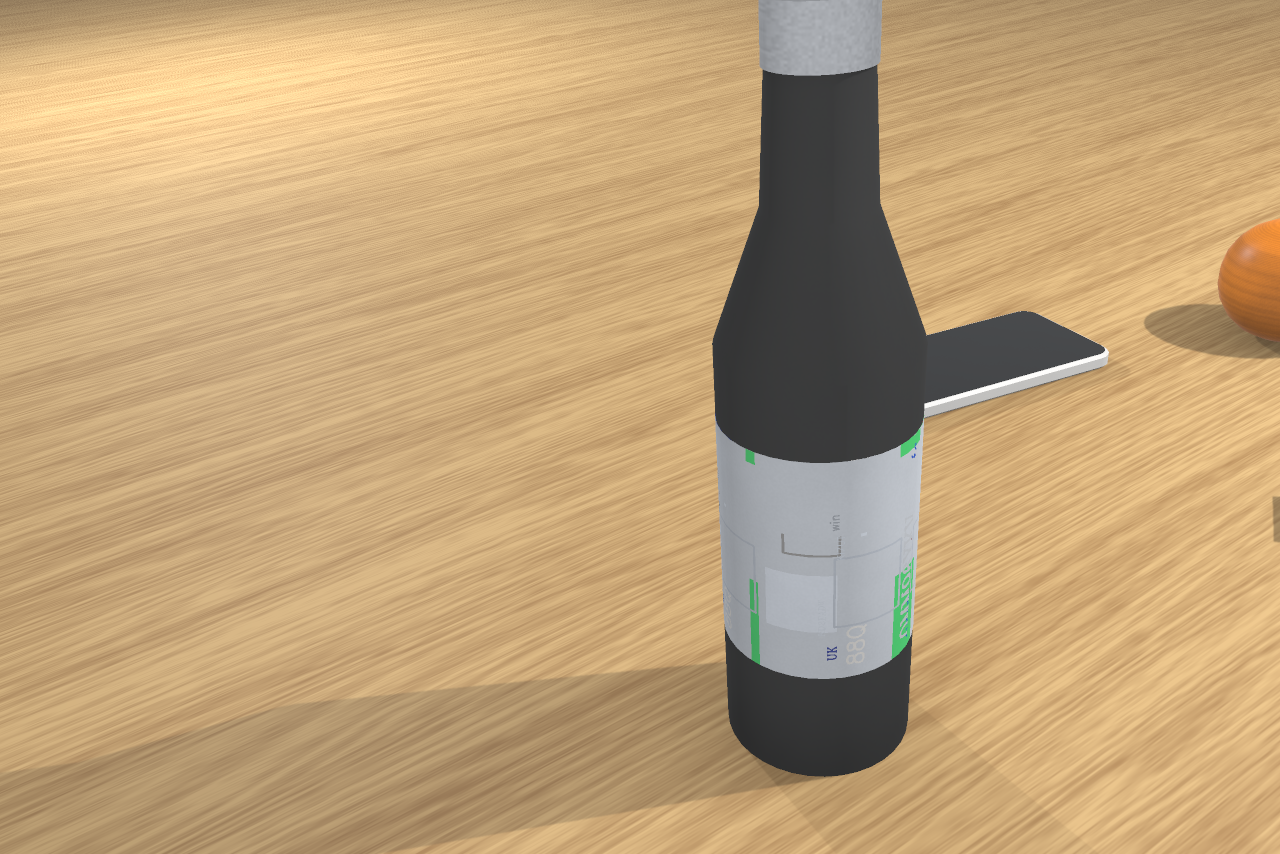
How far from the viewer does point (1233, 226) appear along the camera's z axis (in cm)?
76.8

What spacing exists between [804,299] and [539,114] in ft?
3.111

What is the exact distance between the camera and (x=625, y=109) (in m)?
1.182

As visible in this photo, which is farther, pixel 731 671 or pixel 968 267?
pixel 968 267

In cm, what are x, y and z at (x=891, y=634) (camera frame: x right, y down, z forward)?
(7.6, 6.2, 34.7)

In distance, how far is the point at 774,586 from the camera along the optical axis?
336mm

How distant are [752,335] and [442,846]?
18.2 centimetres

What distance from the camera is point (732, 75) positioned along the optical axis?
4.231 feet

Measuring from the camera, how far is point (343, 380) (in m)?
0.652

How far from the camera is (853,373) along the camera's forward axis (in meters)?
0.300

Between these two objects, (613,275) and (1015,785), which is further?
(613,275)

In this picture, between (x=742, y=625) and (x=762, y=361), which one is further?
(x=742, y=625)

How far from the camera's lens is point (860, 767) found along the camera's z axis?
36.6cm

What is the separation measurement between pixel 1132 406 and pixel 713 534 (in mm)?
227

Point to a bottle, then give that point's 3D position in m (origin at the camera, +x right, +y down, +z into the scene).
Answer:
[819,414], at (0.047, -0.003, 0.304)

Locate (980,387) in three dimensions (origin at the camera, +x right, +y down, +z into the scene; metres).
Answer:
(0.169, -0.020, 0.573)

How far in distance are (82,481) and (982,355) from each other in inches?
18.09

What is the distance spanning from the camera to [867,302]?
29.9 cm
